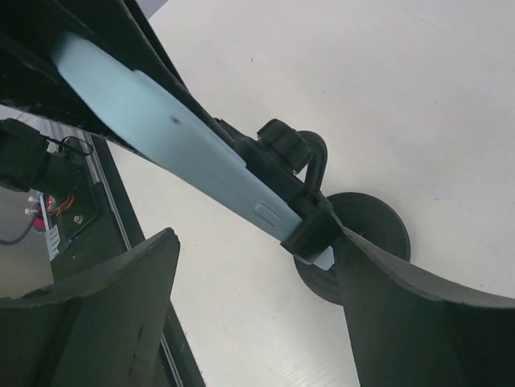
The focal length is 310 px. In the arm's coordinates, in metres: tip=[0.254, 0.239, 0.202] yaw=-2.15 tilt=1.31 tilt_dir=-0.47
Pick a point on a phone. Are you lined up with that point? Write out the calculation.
Phone: pixel (162, 133)
Where the gripper would land if it went straight down: (255, 234)
Offset right in the picture ≈ 0.017 m (measured parallel to the ground, though from here the point appears left of the landing spot)
Offset up in the picture ≈ -0.003 m
Picture right, in the arm's axes = (cos(yaw), sin(yaw)) = (cos(-2.15), sin(-2.15)) = (-0.547, -0.837)
Picture up, in the arm's axes = (-sin(yaw), cos(yaw)) = (0.837, -0.547)
Move = offset right × picture right + offset up × picture up = 0.017 × (-0.547, -0.837) + (-0.003) × (0.837, -0.547) = (-0.012, -0.013) m
Target = tip + move = (0.254, 0.239) + (-0.012, -0.013) = (0.242, 0.226) m
Distance to move = √((-0.012)² + (-0.013)²) = 0.018 m
Lined up (within 0.02 m)? 0.018 < 0.02, so yes
